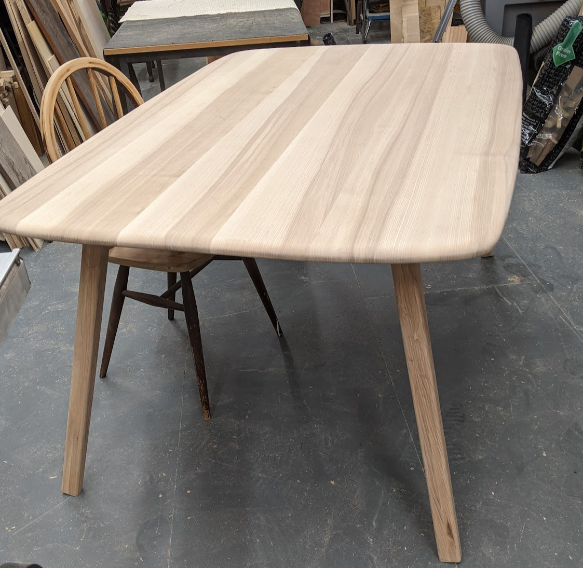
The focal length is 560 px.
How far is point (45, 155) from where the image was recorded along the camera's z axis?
3.11 meters

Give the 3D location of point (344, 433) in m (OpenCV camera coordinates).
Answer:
(0.14, 0.39, 1.48)

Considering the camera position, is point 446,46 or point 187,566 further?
point 446,46

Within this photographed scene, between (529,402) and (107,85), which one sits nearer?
(529,402)

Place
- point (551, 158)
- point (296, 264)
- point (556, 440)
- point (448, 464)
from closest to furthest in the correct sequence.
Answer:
point (448, 464)
point (556, 440)
point (296, 264)
point (551, 158)

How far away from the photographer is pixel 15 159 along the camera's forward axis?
7.87 ft

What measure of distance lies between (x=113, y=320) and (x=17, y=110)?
6.47ft

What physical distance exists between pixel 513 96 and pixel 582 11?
1.85 metres

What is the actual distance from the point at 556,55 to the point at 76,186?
2270mm

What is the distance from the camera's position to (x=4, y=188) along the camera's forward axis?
231 centimetres

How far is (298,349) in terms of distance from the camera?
69.7 inches

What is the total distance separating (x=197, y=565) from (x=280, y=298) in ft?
3.24

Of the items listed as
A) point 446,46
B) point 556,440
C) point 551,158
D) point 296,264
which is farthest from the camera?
point 551,158

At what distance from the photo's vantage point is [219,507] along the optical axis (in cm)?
133

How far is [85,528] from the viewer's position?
1297mm

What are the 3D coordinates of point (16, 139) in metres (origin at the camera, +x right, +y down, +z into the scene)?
(-1.22, -0.64, 2.48)

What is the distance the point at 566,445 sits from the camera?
138 centimetres

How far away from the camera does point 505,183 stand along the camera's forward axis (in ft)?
3.00

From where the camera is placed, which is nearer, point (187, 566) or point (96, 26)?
point (187, 566)

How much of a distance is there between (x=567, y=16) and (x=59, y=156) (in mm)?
2422

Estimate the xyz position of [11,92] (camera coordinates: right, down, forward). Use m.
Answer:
(-1.41, -0.97, 2.81)

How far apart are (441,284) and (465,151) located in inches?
40.3

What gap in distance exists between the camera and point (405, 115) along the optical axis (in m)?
1.23
